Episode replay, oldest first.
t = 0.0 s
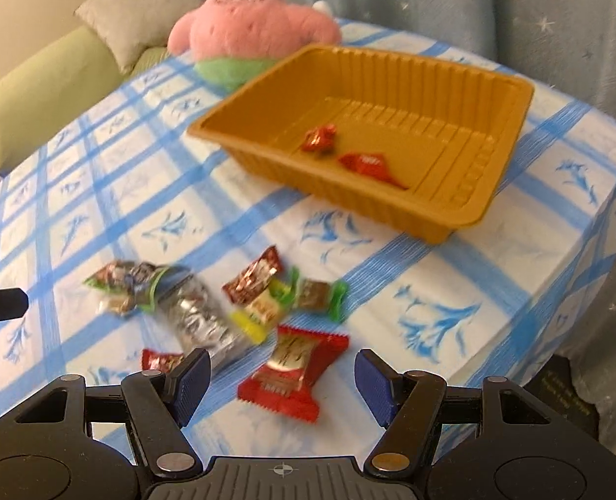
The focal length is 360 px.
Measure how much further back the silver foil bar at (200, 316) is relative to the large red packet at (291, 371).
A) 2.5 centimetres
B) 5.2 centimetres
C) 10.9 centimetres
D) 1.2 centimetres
B

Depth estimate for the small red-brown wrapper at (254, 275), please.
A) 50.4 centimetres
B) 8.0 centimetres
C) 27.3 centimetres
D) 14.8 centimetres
C

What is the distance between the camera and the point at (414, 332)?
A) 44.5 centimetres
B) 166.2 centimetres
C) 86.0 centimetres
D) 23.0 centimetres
D

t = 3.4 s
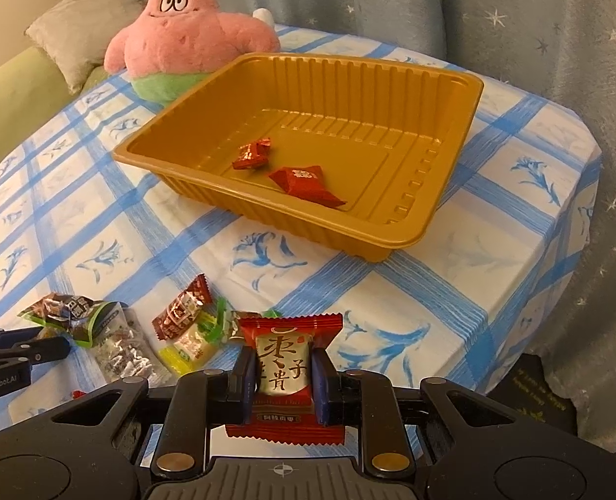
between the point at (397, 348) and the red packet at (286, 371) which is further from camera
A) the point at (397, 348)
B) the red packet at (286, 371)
A

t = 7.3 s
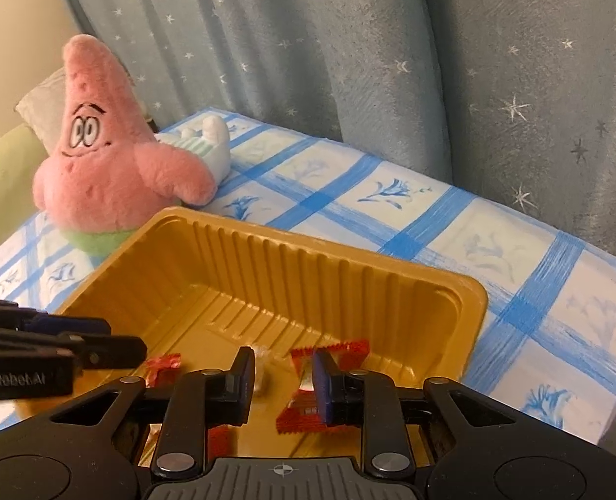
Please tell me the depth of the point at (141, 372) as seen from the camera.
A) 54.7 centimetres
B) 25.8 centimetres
B

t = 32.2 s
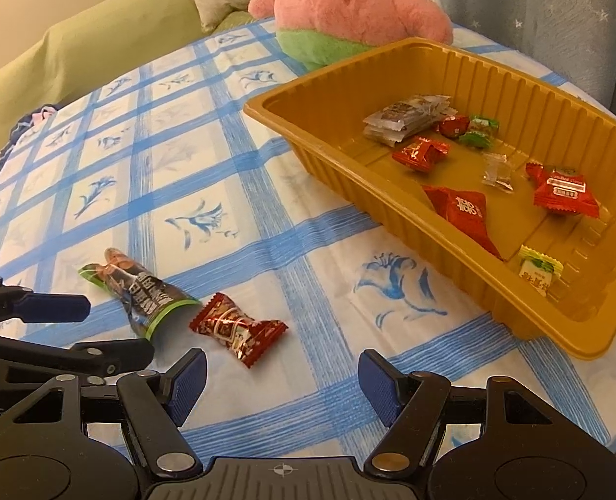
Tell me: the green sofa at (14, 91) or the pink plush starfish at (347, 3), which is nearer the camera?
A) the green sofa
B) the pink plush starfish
B

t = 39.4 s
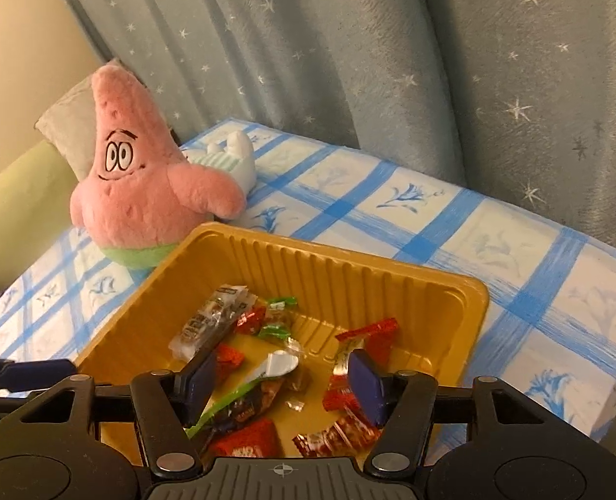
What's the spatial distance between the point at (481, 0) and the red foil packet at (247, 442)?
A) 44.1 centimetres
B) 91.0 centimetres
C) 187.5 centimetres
A

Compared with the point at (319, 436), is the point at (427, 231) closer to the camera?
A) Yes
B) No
B

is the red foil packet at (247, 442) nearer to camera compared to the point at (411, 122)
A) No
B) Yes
B

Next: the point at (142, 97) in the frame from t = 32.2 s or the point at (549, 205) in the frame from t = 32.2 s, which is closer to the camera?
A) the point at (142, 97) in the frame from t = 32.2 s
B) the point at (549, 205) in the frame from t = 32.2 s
B

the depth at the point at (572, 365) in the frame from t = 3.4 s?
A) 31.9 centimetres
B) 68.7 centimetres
B

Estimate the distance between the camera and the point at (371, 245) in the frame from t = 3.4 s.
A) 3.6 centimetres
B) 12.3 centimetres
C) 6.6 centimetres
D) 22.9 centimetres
D

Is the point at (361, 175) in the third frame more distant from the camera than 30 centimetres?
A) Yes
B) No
A

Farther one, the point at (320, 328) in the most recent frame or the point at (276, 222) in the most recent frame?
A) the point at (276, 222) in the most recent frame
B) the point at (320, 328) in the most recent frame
A

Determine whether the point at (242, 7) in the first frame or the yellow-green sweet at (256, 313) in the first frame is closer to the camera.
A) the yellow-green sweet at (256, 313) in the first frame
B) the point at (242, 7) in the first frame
A

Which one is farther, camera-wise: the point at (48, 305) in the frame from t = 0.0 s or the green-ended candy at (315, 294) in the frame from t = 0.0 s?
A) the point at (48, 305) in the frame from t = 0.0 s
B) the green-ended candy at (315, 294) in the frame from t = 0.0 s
A

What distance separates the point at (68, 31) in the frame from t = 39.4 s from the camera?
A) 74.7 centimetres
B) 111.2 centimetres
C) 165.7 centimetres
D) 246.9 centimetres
B

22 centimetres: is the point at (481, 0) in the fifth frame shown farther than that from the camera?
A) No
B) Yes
B

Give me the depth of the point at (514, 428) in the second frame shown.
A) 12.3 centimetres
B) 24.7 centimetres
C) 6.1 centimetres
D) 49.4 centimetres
C

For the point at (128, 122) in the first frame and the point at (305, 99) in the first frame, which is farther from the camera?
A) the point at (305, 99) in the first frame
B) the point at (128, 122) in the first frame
B

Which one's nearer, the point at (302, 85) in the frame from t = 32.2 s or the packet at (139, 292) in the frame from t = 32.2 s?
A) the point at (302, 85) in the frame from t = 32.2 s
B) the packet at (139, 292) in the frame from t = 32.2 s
B

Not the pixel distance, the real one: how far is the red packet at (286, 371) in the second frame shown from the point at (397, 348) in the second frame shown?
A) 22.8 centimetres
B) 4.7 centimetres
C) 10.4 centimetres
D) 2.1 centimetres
C

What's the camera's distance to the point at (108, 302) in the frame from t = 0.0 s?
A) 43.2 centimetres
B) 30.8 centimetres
B

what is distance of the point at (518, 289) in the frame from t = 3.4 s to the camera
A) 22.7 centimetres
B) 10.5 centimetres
A

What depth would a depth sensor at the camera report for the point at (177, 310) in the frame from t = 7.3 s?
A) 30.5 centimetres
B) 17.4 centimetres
A

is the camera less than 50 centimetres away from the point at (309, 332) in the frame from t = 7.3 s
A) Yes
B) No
A

